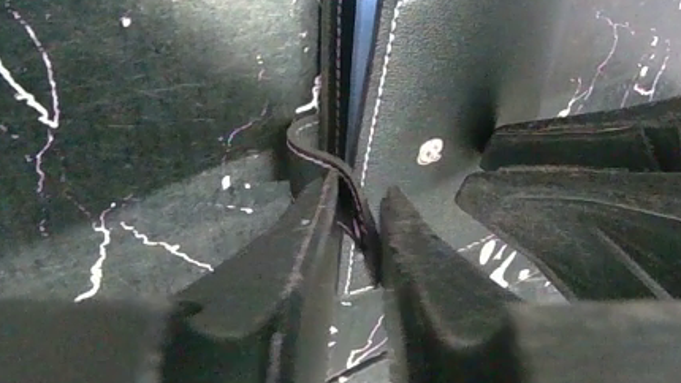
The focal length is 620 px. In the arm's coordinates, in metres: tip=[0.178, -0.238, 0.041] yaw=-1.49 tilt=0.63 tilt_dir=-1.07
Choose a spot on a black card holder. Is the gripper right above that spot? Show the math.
Black card holder: pixel (471, 78)
Going straight down, the gripper lands at: (314, 148)
Error right in the picture ≈ 0.044 m
Error up in the picture ≈ 0.011 m
Picture right, in the arm's axes = (cos(yaw), sin(yaw)) = (cos(-1.49), sin(-1.49)) = (0.081, -0.997)
Picture up, in the arm's axes = (-sin(yaw), cos(yaw)) = (0.997, 0.081)
Move = error right × picture right + error up × picture up = 0.044 × (0.081, -0.997) + 0.011 × (0.997, 0.081) = (0.015, -0.043) m
Target = tip + move = (0.178, -0.238) + (0.015, -0.043) = (0.193, -0.281) m
Length of the move = √(0.015² + (-0.043)²) = 0.046 m
Lined up (within 0.02 m)? 0.046 ≥ 0.02, so no
